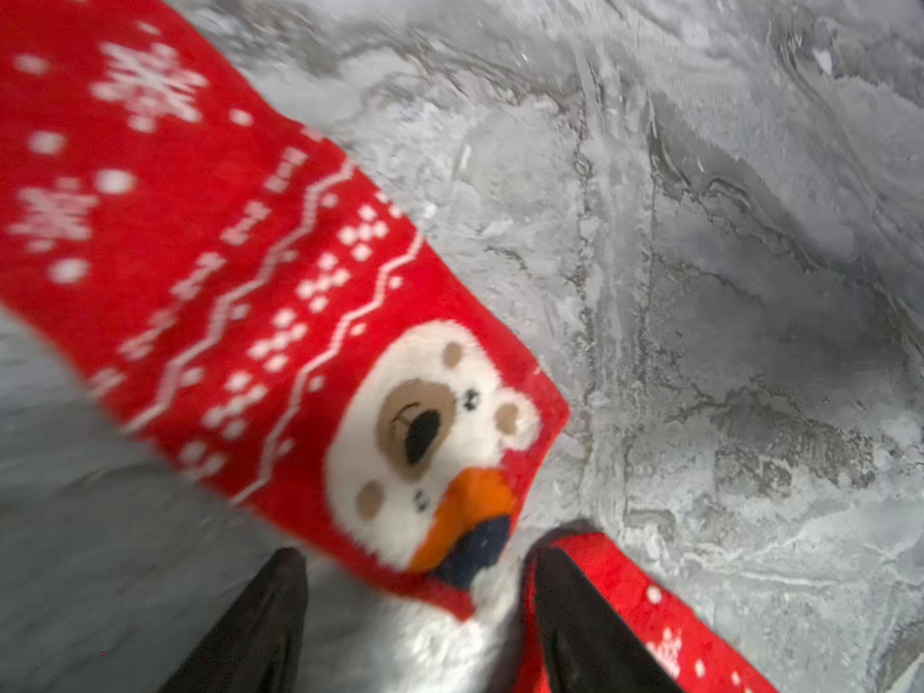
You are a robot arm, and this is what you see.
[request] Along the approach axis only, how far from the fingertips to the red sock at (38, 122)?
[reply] 0.046 m
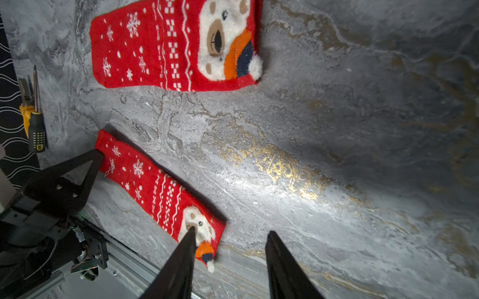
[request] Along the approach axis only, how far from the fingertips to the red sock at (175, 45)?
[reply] 0.119 m
